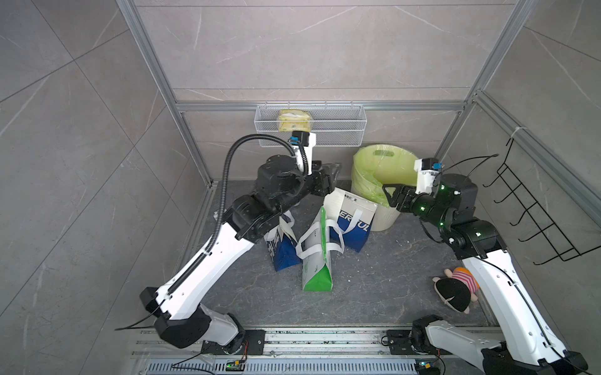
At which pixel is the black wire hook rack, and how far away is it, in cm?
(543, 222), 66.4 cm
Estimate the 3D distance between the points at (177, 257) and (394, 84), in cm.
115.5
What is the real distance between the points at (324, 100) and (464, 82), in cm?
54.1
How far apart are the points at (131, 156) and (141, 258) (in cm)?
33.9
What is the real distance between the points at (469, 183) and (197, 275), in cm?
54.9
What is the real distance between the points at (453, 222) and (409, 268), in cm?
51.5
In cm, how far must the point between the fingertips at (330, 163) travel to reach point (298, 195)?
15.5
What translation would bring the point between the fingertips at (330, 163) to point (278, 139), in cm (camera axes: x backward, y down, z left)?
12.6, -2.8, 11.8
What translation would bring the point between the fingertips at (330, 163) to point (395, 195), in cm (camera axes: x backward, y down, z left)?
-0.3, 8.3, -16.8
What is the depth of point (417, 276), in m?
0.899
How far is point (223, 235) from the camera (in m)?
0.414
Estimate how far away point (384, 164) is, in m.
0.973
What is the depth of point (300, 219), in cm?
107.0
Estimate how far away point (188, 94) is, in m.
0.912
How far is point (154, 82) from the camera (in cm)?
84.2
